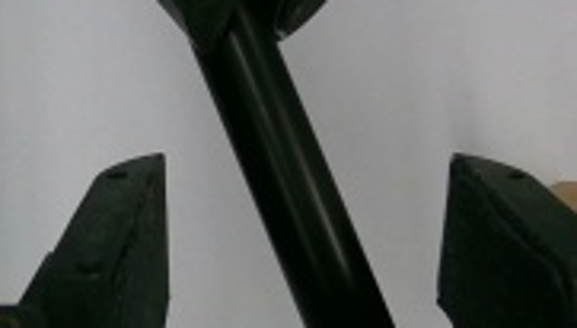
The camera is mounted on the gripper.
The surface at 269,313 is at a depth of 22.8cm.
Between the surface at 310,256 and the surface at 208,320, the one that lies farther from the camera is the surface at 208,320.
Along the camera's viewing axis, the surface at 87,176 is 20.1cm out.
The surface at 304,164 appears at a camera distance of 9.9cm.
